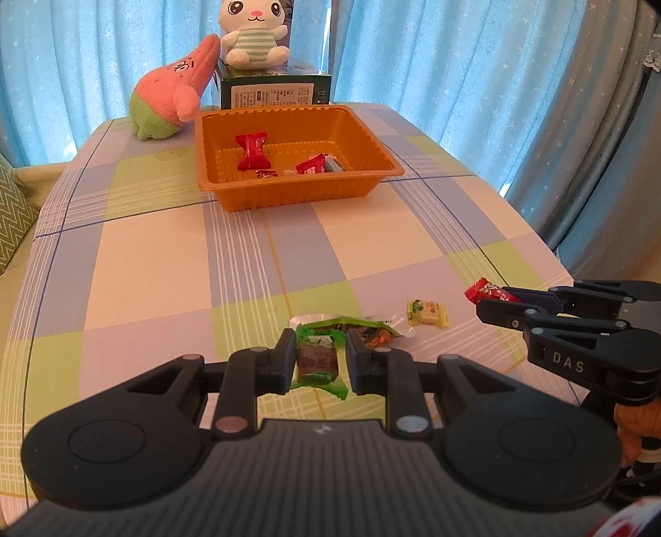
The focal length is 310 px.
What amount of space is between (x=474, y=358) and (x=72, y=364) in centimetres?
41.1

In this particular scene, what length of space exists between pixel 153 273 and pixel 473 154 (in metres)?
1.062

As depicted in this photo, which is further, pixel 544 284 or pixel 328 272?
pixel 544 284

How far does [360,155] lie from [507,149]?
0.773 meters

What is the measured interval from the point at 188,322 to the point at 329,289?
0.489ft

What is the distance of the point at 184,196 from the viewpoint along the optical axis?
40.1 cm

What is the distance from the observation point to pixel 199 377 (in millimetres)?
85

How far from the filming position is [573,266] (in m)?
1.049

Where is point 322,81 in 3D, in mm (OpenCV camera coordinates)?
(0, -331, 502)

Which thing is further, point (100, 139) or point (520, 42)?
point (520, 42)

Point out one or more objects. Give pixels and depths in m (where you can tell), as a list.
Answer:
- green-wrapped candy (317, 360): 0.127 m
- white bunny plush (251, 34): 0.417 m
- dark green box (274, 91): 0.484 m
- long green snack packet (364, 328)
- pink-green plush (174, 102): 0.460 m
- small yellow candy (428, 313): 0.307 m

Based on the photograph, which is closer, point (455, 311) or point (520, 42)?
point (455, 311)

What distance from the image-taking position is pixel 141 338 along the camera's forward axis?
253 millimetres

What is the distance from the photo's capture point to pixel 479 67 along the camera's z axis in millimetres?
749

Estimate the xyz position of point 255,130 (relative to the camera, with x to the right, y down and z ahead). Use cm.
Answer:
(-11.4, -22.1, 48.0)

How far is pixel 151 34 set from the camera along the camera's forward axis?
0.575 metres

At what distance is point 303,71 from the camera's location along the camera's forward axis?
49.9 centimetres

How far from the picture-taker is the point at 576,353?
105 mm
